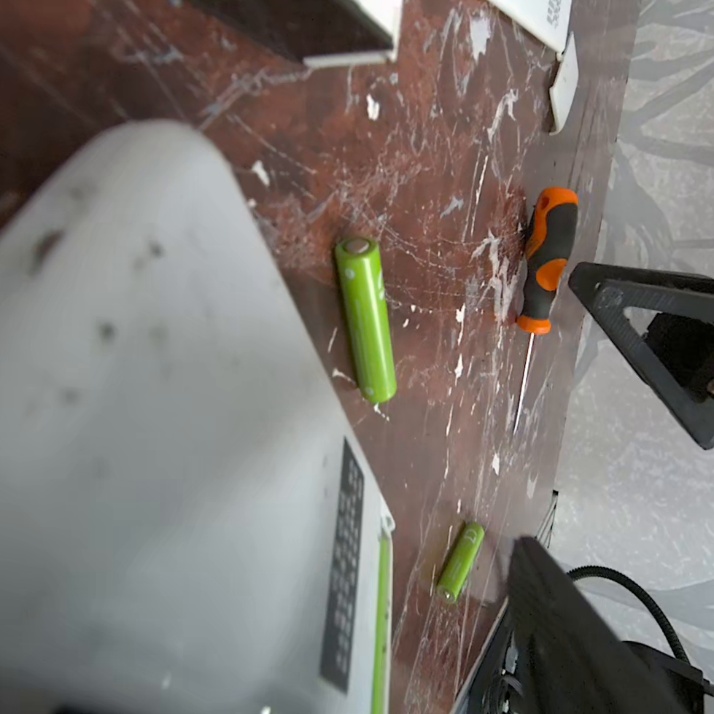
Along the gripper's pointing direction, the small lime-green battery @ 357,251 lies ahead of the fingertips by 1.7 in.
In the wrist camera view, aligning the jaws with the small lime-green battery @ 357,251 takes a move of 0.0 in left and 1.7 in up.
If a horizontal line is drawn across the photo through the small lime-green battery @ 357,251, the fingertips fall below it.
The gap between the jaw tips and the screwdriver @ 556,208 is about 8.9 in.
